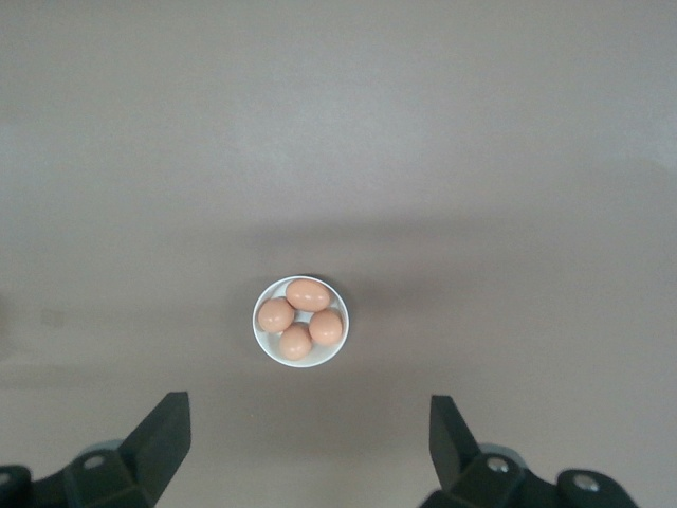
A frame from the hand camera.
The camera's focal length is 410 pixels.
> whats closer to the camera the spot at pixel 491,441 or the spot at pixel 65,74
The spot at pixel 65,74
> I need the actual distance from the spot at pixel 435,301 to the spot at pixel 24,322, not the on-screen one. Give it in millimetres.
Around 562 mm
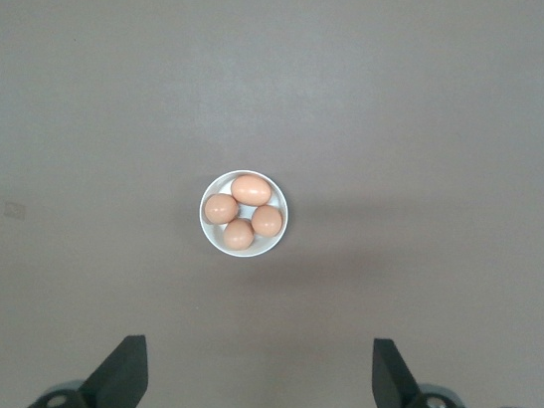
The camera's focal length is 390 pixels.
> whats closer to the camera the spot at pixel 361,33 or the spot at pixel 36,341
The spot at pixel 361,33
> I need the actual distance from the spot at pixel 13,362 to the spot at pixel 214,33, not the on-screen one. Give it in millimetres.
Around 594 mm
